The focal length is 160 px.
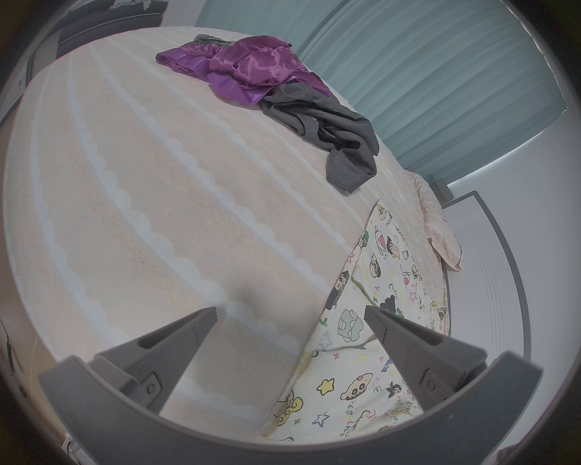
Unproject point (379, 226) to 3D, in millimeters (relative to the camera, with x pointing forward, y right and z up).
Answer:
(309, 192, 12)

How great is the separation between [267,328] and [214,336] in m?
0.047

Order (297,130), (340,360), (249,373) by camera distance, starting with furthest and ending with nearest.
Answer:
1. (297,130)
2. (340,360)
3. (249,373)

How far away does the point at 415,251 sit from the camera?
1.385ft

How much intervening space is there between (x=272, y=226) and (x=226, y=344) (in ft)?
0.399

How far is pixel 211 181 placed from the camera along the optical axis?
0.485 ft

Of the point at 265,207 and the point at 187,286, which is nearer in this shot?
the point at 187,286

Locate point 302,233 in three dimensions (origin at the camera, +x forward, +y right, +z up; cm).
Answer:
(19.0, 1.5, -0.1)

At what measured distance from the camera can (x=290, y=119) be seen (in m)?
0.246

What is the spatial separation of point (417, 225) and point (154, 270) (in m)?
0.784

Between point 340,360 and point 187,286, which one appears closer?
point 187,286

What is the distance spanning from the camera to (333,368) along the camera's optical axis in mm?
131

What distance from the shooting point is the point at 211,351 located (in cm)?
9.6

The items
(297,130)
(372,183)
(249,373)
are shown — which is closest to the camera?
(249,373)

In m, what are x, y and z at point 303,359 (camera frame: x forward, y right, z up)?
(0.129, 0.013, -0.126)

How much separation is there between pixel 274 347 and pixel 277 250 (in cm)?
9.5

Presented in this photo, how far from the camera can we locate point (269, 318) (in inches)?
5.20

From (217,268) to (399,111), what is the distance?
5.238ft

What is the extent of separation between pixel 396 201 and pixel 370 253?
1.148 ft

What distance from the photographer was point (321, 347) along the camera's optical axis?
14.6 centimetres

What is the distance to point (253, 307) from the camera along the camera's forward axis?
129mm

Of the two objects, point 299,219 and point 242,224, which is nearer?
point 242,224

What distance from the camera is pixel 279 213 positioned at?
0.597 feet
